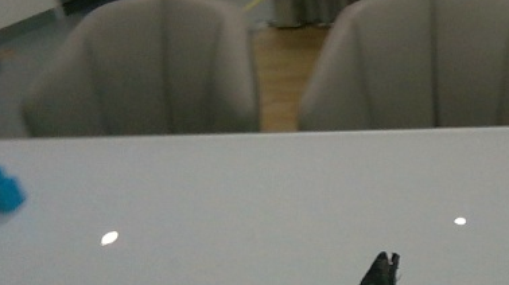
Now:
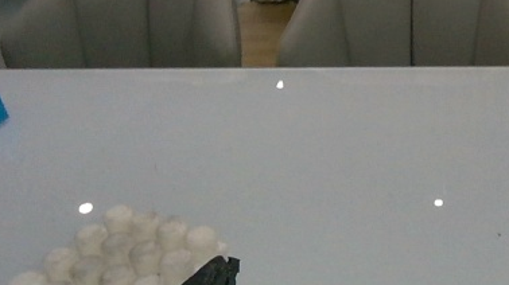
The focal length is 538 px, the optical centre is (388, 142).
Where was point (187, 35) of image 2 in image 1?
[205, 94]
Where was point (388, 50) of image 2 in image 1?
[411, 103]
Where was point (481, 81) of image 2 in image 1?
out of view
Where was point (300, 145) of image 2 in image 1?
[325, 229]
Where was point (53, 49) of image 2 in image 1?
[71, 110]
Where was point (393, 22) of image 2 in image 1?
[416, 74]
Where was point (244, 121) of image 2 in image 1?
[265, 198]
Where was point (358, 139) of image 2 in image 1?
[385, 219]
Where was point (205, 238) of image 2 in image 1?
out of view
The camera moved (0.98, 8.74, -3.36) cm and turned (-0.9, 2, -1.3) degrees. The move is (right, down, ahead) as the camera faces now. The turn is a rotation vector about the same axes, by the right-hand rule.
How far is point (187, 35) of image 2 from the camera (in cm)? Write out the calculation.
In image 1: (205, 94)
Lens distortion: small
Corrected for the turn = (205, 94) rotated by (0.9, -2, 1.3) degrees = (185, 80)
Shift in y = 80 - 35 = 45 px
Pixels from centre = 80 - 142 = -62 px
Depth = (focal length * move down - pixels from centre * move ahead) / shift = (538 * 8.74 - (-62) * (-3.36)) / 45 = (4702.12 - 208.32) / 45 = 4493.8 / 45 = 99.9 cm
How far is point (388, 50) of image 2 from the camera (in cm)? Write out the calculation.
In image 1: (411, 103)
Lens distortion: small
Corrected for the turn = (411, 103) rotated by (0.9, -2, 1.3) degrees = (393, 95)
Shift in y = 95 - 50 = 45 px
Pixels from centre = 95 - 142 = -47 px
Depth = (focal length * move down - pixels from centre * move ahead) / shift = (538 * 8.74 - (-47) * (-3.36)) / 45 = (4702.12 - 157.92) / 45 = 4544.2 / 45 = 101.0 cm
